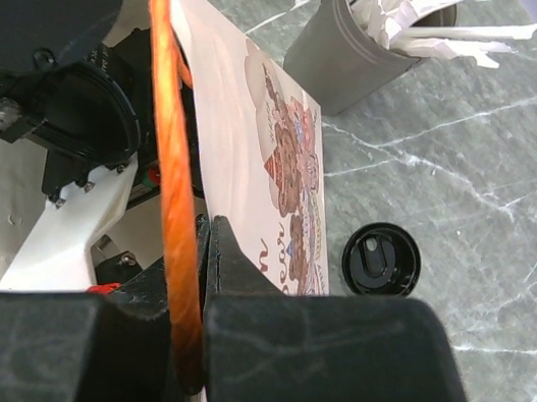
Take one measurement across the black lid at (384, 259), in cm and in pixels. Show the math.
Real size ≈ 8.8 cm
Endpoints: (342, 259), (419, 259)
Size in the image = 419 − 342 = 77 px
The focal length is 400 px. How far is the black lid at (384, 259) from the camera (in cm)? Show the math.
Depth = focal length × real size ÷ size in the image = 400 × 8.8 ÷ 77 = 45.7 cm
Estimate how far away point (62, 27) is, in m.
0.089
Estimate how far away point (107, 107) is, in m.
0.170
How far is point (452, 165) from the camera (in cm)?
48.7
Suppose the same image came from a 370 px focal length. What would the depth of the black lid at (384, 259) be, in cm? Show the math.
Depth = focal length × real size ÷ size in the image = 370 × 8.8 ÷ 77 = 42.3 cm
